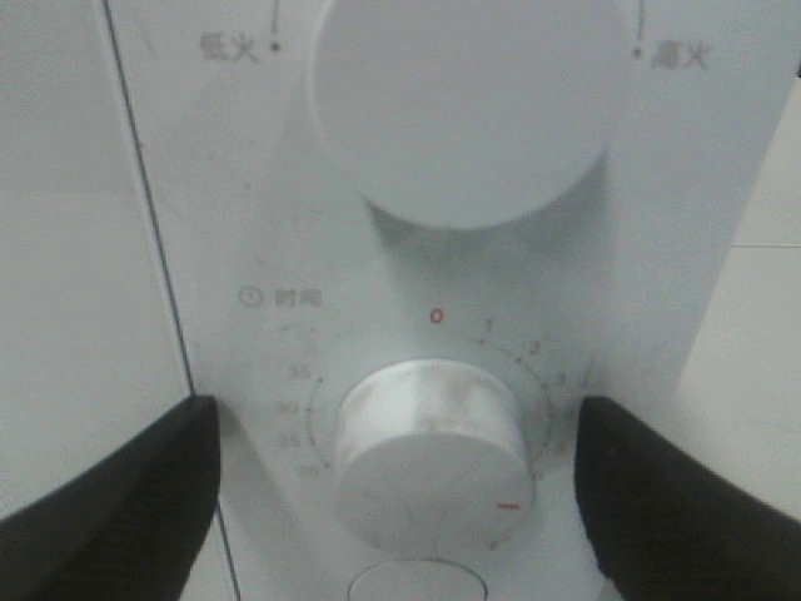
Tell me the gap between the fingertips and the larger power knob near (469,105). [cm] About 7.1 centimeters.
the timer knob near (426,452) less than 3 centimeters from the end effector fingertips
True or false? true
